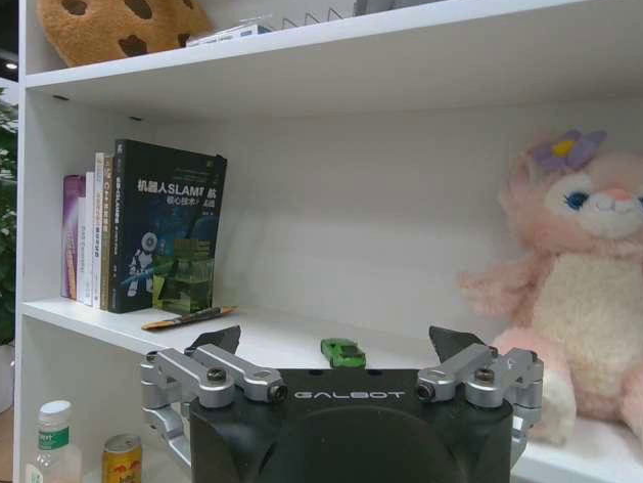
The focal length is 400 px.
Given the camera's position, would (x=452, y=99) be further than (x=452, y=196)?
No

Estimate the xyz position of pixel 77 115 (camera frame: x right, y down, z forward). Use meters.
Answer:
(-0.409, -0.212, 0.662)

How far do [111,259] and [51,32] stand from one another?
327mm

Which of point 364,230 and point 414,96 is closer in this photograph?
point 414,96

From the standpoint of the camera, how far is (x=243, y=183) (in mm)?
703

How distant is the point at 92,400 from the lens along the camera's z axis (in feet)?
2.402

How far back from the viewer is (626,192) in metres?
0.357

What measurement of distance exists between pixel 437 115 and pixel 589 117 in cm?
17.6

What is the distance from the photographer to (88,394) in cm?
72.5

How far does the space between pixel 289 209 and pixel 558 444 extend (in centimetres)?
47.2

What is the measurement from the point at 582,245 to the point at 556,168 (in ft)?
0.281

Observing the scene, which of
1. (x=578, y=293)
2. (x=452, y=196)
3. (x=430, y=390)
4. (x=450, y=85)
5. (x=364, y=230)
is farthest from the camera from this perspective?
(x=364, y=230)

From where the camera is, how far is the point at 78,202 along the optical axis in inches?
24.93

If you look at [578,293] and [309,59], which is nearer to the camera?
[578,293]

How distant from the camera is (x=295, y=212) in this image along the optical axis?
0.656 metres

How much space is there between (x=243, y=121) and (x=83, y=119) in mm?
270

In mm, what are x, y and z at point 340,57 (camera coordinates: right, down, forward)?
(19, -181, 395)

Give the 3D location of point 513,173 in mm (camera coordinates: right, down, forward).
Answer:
(216, -76, 451)

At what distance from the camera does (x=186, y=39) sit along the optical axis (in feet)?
2.096

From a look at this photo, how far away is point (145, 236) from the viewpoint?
0.614m

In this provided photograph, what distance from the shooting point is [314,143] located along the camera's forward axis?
635 mm

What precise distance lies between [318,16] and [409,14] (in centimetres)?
33.4

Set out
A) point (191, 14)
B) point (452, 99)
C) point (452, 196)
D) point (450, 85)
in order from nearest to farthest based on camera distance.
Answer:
point (450, 85)
point (452, 99)
point (452, 196)
point (191, 14)
